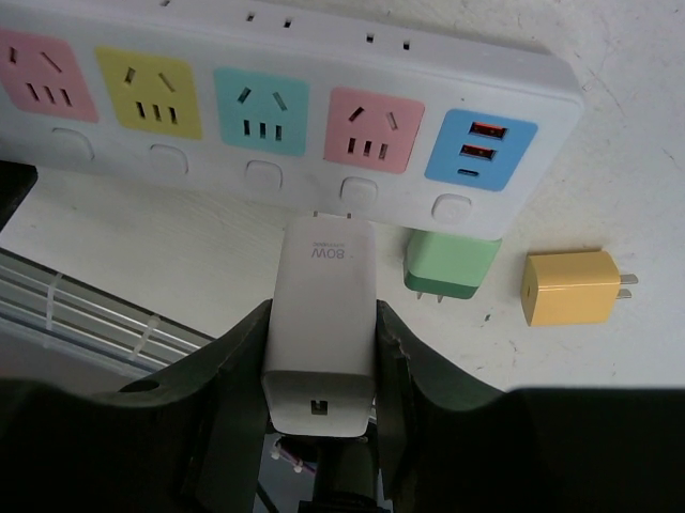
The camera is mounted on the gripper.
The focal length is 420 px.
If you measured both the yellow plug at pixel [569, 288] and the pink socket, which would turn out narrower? The pink socket.
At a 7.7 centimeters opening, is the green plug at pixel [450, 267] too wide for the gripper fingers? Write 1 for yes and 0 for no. 0
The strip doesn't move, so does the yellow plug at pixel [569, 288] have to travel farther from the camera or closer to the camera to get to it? Closer.
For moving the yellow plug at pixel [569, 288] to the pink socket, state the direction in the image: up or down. Up.
